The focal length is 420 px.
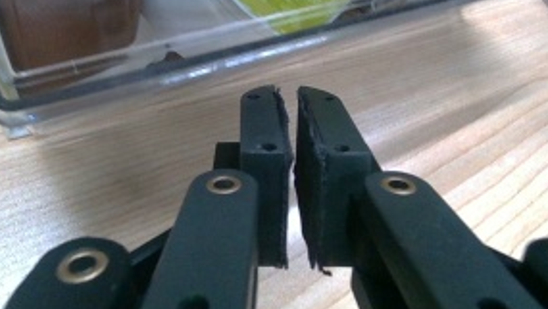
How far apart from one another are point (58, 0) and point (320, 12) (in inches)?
2.65

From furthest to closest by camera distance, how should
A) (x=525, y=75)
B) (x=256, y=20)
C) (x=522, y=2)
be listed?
(x=522, y=2), (x=525, y=75), (x=256, y=20)

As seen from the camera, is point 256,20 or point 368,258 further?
point 256,20

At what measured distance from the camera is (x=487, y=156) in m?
0.210

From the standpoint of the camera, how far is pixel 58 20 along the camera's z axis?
8.4cm

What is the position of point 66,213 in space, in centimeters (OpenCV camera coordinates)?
(-7.2, 2.1, 14.3)

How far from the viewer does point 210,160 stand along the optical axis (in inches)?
6.58

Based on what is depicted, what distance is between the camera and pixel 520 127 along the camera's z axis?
22.6 centimetres

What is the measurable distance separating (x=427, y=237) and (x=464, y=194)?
14.5cm

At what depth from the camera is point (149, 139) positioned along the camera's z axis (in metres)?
0.164

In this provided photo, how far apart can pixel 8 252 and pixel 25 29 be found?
0.086 metres

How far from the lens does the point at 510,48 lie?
0.259 meters

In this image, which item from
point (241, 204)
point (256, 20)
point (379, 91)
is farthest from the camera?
point (379, 91)

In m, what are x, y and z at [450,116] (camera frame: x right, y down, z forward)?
(0.091, -0.020, 0.216)

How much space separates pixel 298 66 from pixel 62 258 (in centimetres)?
16.0

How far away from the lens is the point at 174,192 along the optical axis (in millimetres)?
157

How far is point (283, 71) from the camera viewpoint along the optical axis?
0.653ft

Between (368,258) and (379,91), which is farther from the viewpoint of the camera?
(379,91)

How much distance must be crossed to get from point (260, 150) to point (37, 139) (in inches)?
4.25

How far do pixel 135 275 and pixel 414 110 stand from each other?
0.178 m

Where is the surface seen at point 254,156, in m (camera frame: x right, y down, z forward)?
(-0.004, 0.000, 0.085)

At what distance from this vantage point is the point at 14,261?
13.2 centimetres

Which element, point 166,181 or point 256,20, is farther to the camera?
point 166,181
